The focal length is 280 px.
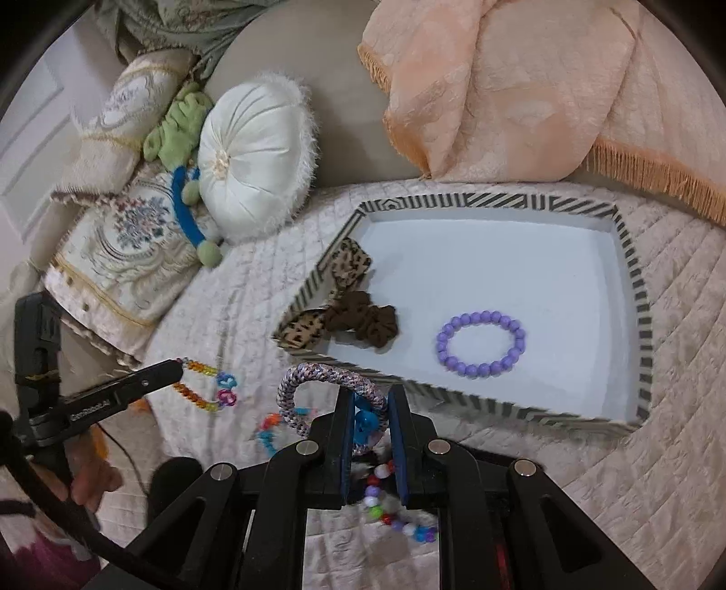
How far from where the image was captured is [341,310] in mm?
271

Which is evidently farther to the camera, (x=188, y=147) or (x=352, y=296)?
(x=188, y=147)

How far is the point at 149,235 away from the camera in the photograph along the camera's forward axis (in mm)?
540

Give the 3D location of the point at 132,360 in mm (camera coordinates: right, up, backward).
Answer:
(-618, -100, -548)

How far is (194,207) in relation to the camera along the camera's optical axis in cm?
59.7

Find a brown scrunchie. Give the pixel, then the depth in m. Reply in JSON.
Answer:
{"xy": [367, 324], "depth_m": 0.247}

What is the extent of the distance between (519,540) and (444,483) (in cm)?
2.8

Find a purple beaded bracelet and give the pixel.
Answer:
(481, 342)

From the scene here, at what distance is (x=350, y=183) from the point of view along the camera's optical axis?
1.842 feet

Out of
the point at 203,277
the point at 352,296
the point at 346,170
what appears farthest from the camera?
the point at 203,277

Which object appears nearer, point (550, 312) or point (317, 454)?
point (317, 454)

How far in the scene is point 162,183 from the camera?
1.878 feet

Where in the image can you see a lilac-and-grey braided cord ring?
(317, 381)

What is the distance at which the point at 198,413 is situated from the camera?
1.007 ft

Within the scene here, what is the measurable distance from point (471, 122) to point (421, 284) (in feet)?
0.866

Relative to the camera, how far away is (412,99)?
290 mm

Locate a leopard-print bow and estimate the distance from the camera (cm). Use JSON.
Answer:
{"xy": [349, 267], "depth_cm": 28.8}

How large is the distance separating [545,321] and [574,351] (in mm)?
36

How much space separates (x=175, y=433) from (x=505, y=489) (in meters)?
0.424

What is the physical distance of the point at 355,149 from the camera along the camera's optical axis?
0.483m

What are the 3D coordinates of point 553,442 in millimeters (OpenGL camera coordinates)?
(128, -82, -146)

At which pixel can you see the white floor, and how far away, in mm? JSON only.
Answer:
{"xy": [556, 276], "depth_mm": 214}
